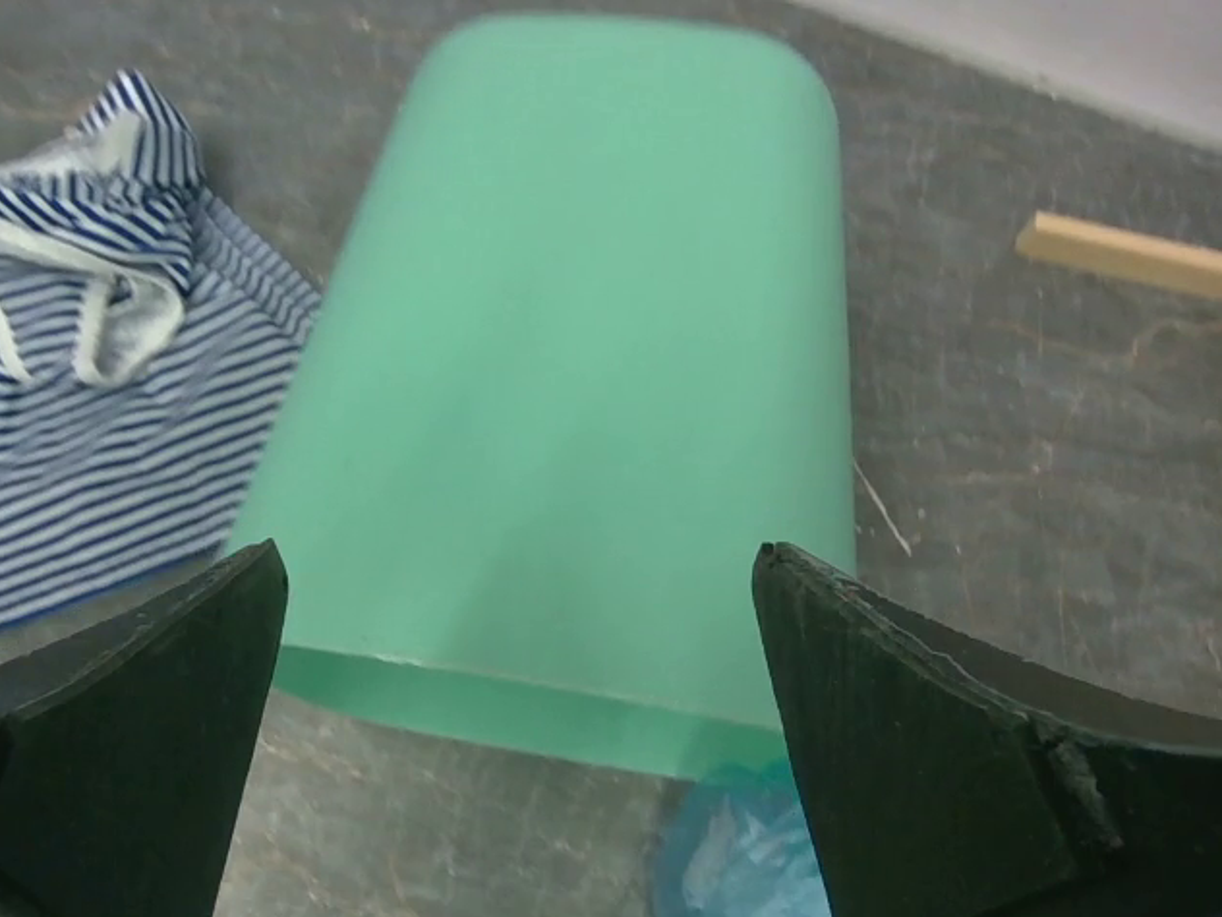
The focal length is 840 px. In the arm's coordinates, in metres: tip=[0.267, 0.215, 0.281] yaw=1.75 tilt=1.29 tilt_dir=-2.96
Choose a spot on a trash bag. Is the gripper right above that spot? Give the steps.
Trash bag: at (737, 869)
Spot straight below the gripper: (526, 634)
Offset right in the image ≈ 0.076 m
Offset up in the image ≈ -0.061 m
Image right, in the arm's axes = (cos(yaw), sin(yaw)) = (cos(1.75), sin(1.75)) = (-0.178, 0.984)
Image up, in the arm's axes = (-sin(yaw), cos(yaw)) = (-0.984, -0.178)
Move = offset right · image right + offset up · image up = 0.076 · (-0.178, 0.984) + (-0.061) · (-0.984, -0.178) = (0.046, 0.086) m
New position = tip + move = (0.267, 0.215) + (0.046, 0.086) = (0.313, 0.301) m
Distance to move = √(0.046² + 0.086²) = 0.098 m
Lined up (within 0.02 m)? 0.098 ≥ 0.02, so no
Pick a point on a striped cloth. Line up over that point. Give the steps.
Striped cloth: at (37, 414)
Spot straight below the gripper: (526, 634)
Offset right in the image ≈ -0.280 m
Offset up in the image ≈ 0.168 m
Image right, in the arm's axes = (cos(yaw), sin(yaw)) = (cos(1.75), sin(1.75)) = (-0.178, 0.984)
Image up, in the arm's axes = (-sin(yaw), cos(yaw)) = (-0.984, -0.178)
Move = offset right · image right + offset up · image up = -0.280 · (-0.178, 0.984) + 0.168 · (-0.984, -0.178) = (-0.115, -0.305) m
New position = tip + move = (0.267, 0.215) + (-0.115, -0.305) = (0.152, -0.090) m
Distance to move = √((-0.115)² + (-0.305)²) = 0.326 m
Already lined up (within 0.02 m)? 0.326 ≥ 0.02, so no
